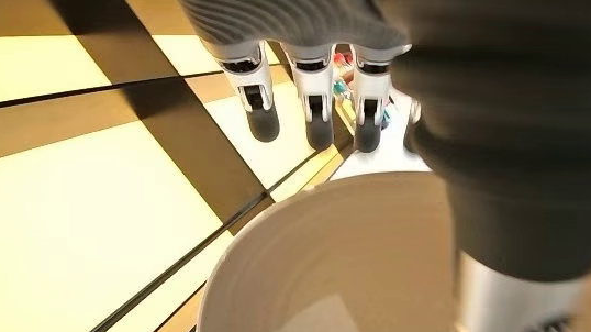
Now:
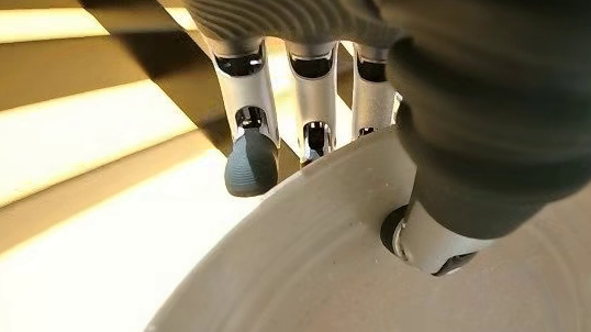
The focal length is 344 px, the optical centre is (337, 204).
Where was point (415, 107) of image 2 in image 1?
on the gripper
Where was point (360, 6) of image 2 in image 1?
on the gripper
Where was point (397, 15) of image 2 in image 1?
on the gripper
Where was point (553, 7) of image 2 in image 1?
on the gripper
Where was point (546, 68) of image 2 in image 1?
on the gripper
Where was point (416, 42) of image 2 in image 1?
on the gripper
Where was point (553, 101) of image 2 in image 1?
on the gripper
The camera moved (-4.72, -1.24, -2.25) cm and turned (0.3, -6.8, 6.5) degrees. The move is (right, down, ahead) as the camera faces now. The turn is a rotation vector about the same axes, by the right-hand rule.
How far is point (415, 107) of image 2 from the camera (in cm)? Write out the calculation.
In image 1: it moves with the camera, so can't triangulate
Depth ~ 6.6 cm
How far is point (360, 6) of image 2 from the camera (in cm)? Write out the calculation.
In image 1: it moves with the camera, so can't triangulate
Depth ~ 6.4 cm
